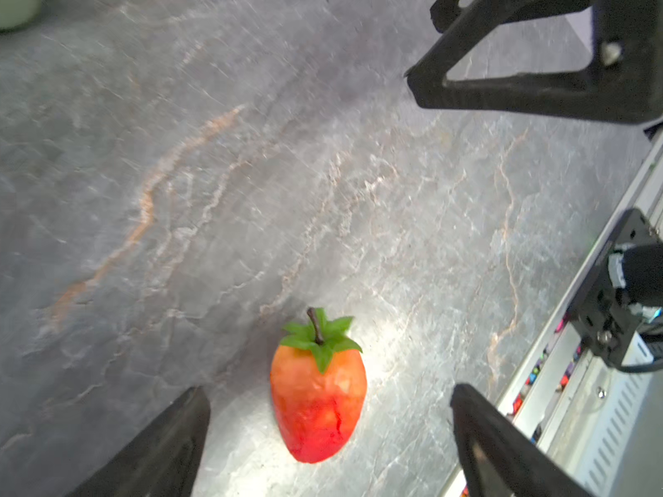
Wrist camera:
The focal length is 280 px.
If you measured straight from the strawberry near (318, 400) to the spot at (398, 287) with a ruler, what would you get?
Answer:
Around 4.4 in.
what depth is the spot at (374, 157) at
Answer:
Around 9.6 in.
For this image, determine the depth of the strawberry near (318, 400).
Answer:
Around 5.5 in.
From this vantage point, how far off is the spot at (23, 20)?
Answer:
Around 6.6 in.
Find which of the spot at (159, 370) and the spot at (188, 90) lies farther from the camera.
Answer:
The spot at (188, 90).
